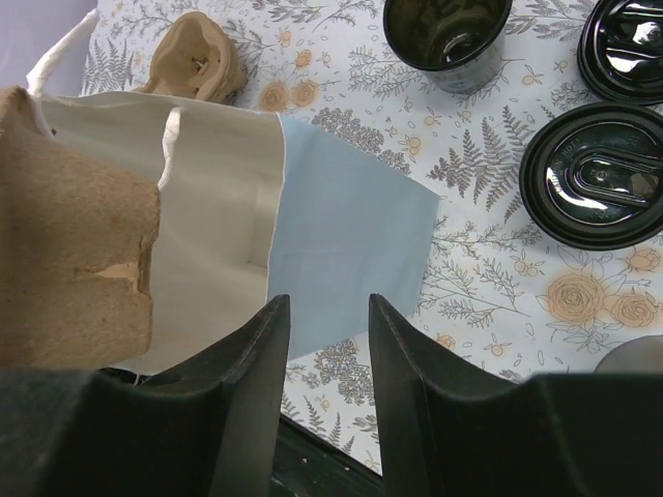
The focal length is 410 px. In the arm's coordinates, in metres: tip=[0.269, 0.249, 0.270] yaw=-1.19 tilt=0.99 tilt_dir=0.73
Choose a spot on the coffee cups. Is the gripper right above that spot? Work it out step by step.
Coffee cups: at (456, 67)
Going straight down, the gripper lands at: (459, 281)
Gap right in the image ≈ 0.017 m
Gap up in the image ≈ 0.154 m
Image right, in the arm's axes = (cos(yaw), sin(yaw)) = (cos(-1.19), sin(-1.19)) = (0.372, -0.928)
Image up, in the arm's axes = (-sin(yaw), cos(yaw)) = (0.928, 0.372)
Move = gap right · image right + gap up · image up = 0.017 · (0.372, -0.928) + 0.154 · (0.928, 0.372) = (0.149, 0.042) m
Goal = tip + move = (0.269, 0.249) + (0.149, 0.042) = (0.418, 0.291) m
Distance to move = √(0.149² + 0.042²) = 0.155 m
Lined up (within 0.02 m)? 0.155 ≥ 0.02, so no
